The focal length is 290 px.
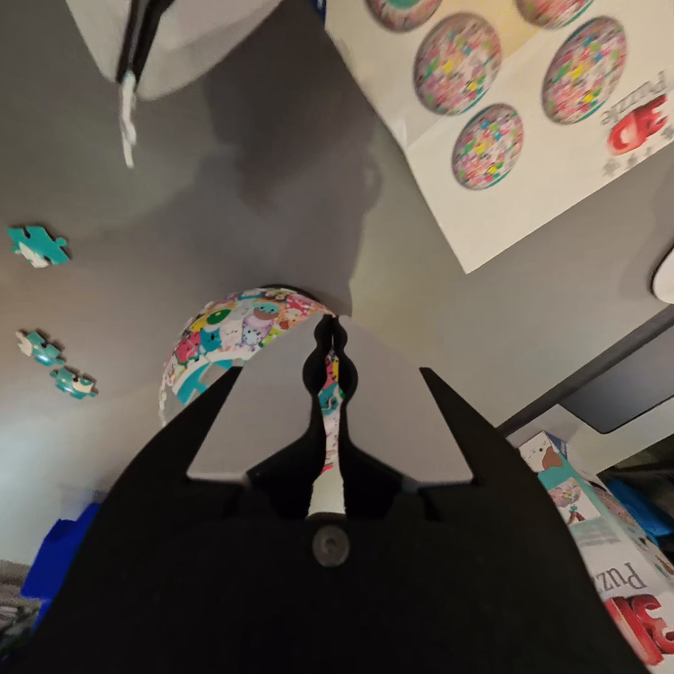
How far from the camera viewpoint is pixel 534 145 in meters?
0.192

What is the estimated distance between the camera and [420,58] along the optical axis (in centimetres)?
16.8

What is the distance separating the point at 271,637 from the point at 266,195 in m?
0.217

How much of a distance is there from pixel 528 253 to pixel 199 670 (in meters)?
0.275

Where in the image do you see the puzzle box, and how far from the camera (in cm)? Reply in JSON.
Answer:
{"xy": [609, 560], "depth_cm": 24.1}

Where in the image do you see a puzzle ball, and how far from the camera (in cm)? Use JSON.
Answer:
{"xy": [330, 404], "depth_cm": 15.3}

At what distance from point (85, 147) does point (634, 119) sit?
1.118 feet

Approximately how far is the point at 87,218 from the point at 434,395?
256 mm

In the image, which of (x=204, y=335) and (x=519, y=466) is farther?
(x=204, y=335)

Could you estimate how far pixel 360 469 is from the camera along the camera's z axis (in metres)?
0.069

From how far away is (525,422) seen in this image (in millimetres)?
328

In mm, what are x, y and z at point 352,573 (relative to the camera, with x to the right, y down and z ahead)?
(2, 37, 45)

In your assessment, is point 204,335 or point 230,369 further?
point 204,335

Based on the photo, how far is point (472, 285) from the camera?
242 millimetres

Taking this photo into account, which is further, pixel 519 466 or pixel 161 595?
pixel 519 466

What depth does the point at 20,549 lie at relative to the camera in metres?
0.434

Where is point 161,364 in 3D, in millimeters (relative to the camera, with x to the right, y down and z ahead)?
(-163, 26, 271)

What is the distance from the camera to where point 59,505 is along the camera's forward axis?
14.96 inches

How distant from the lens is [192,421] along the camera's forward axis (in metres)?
0.074
